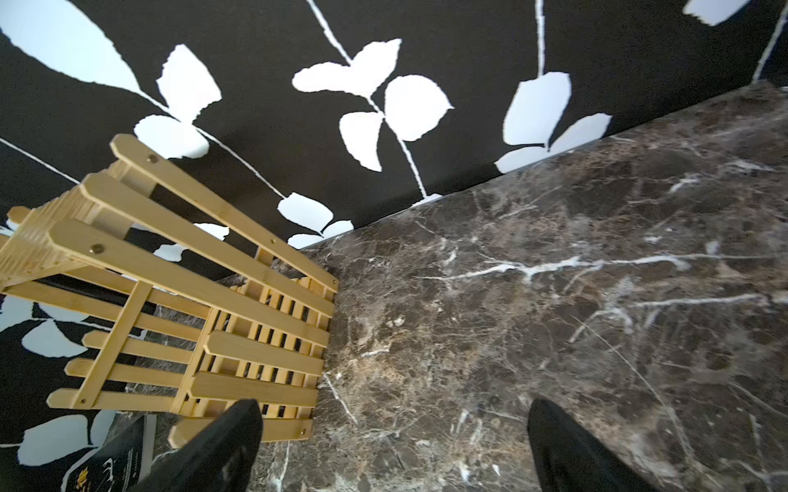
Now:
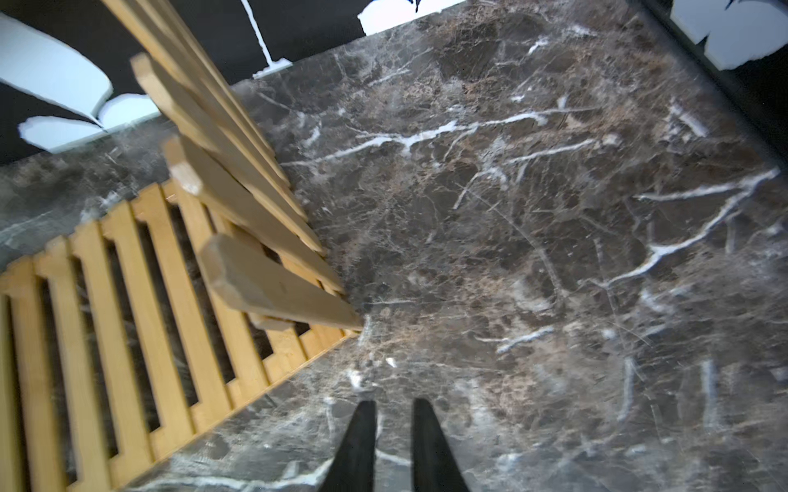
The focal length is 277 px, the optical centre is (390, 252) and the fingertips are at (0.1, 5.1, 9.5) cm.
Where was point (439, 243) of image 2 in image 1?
[552, 372]
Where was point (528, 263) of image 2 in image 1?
[652, 418]
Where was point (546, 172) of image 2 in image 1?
[684, 323]
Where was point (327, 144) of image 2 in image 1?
[460, 265]
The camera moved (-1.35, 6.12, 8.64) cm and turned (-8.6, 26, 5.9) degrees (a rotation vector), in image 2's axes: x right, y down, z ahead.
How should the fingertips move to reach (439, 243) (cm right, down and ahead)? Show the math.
Same point in image 1: (552, 372)
Lens distortion: small, but non-square pixels can throw off triangulation
Depth ≈ 24.2 cm
Right of the camera = (x - centre x) * depth / focal length = (439 - 390) * 24.2 / 277 = 4.3 cm
Down from the camera = (y - centre y) * depth / focal length = (243 - 252) * 24.2 / 277 = -0.8 cm
From the fingertips = (right, down, depth) - fingertips = (4.3, -0.8, 24.2) - (0.1, 5.1, 9.5) = (4.2, -5.9, 14.7) cm
Is that point where the fingertips would close? no
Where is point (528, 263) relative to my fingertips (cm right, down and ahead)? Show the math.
Same point in image 1: (652, 418)
Lens distortion: small, but non-square pixels can throw off triangulation
Depth ≈ 23.1 cm
Right of the camera = (x - centre x) * depth / focal length = (528 - 390) * 23.1 / 277 = 11.5 cm
Down from the camera = (y - centre y) * depth / focal length = (263 - 252) * 23.1 / 277 = 0.9 cm
From the fingertips = (right, down, depth) - fingertips = (11.5, 0.9, 23.1) - (0.1, 5.1, 9.5) = (11.4, -4.2, 13.6) cm
Is that point where the fingertips would close? no
